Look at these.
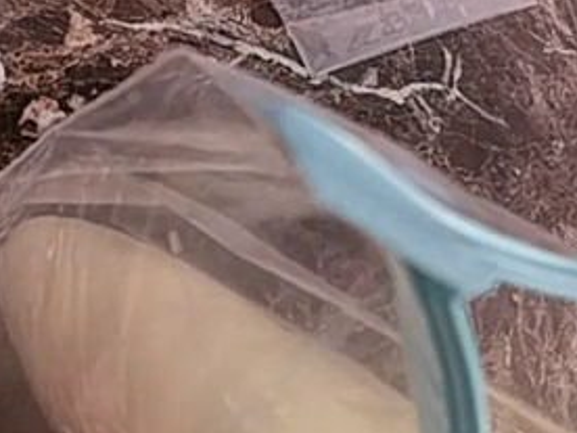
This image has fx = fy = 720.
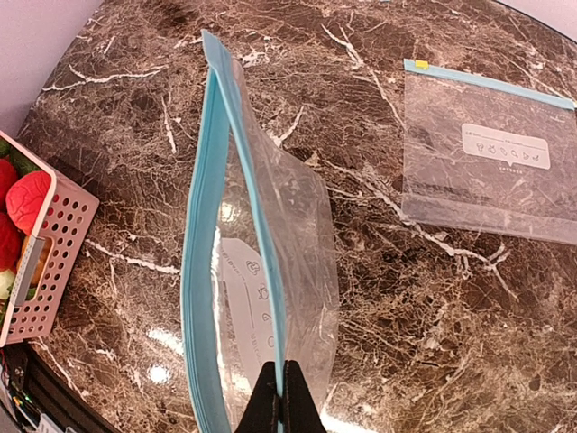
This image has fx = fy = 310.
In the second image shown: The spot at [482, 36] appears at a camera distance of 28.3 cm.
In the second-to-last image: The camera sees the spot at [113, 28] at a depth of 24.6 cm.
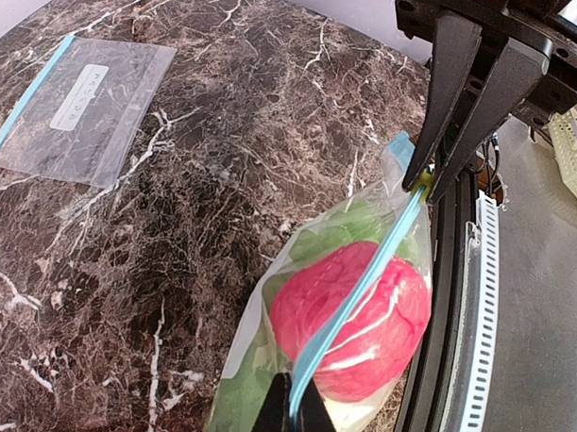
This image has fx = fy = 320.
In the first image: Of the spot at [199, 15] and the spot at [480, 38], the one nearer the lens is the spot at [199, 15].
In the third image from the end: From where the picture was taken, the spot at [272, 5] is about 29.6 cm away.
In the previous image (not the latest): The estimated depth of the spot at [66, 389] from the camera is 28.2 cm.
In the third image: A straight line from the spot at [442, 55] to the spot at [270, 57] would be 36.8 cm long.
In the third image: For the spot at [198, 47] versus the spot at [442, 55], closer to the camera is the spot at [442, 55].
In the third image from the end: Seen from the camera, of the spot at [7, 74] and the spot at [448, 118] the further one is the spot at [448, 118].
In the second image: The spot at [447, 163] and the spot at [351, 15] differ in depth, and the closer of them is the spot at [447, 163].
